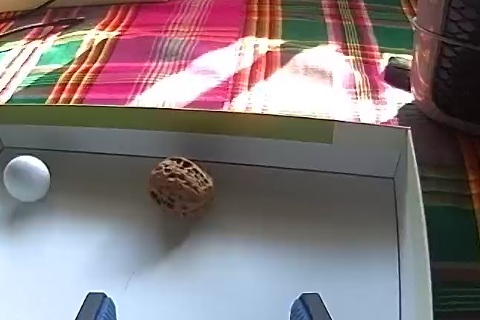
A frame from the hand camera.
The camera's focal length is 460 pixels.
Suppose someone exchanges the positions of the white ball at pixel (25,175) and the walnut at pixel (179,185); where would the walnut at pixel (179,185) sit relative to the white ball at pixel (25,175) in the photo, right or left?
=> left
For an observer opposite the camera and looking at it, does the white ball at pixel (25,175) appear to the left of the walnut at pixel (179,185)?
=> no
